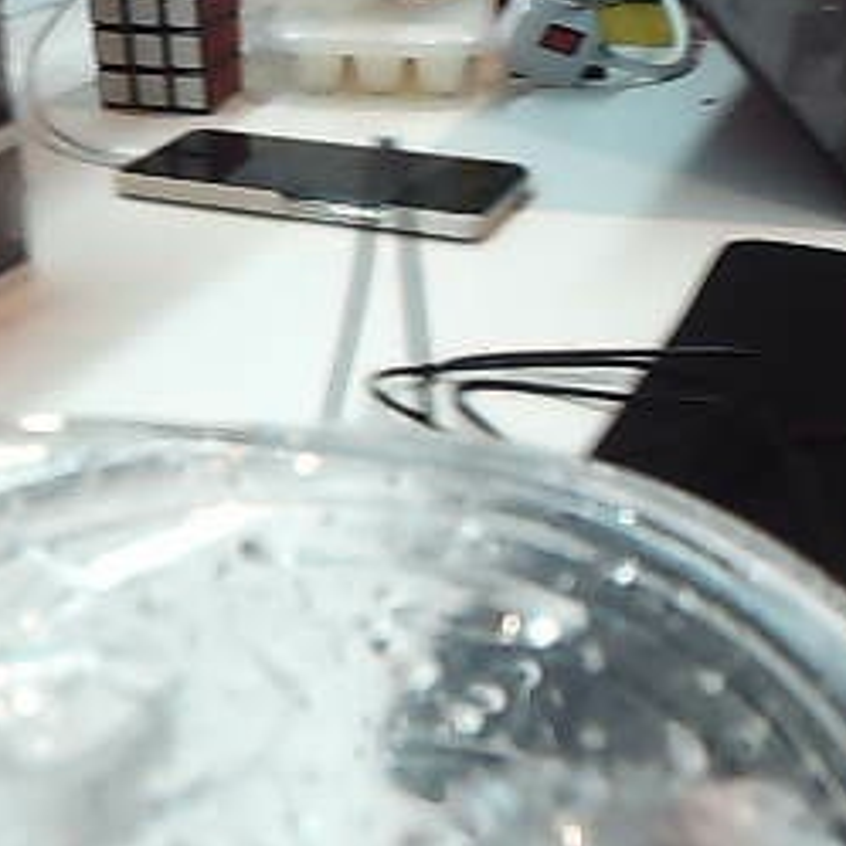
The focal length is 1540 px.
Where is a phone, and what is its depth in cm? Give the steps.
Position in the image: (389, 188)
Endpoints: (147, 156), (517, 204)
Size in pixels = sqrt((517 - 147)^2 + (204 - 156)^2) = 373 px
True size ≈ 16.3 cm
Distance from the camera = focal length * true size / size in pixels = 1540 * 16.3 / 373 = 67.3 cm
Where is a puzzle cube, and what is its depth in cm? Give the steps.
Position in the image: (161, 18)
Endpoints: (93, 39), (239, 39)
Size in pixels = 239 - 93 = 146 px
True size ≈ 6.9 cm
Distance from the camera = focal length * true size / size in pixels = 1540 * 6.9 / 146 = 72.8 cm
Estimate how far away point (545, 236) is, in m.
0.610
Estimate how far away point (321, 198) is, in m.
0.617
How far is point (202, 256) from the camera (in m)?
0.581
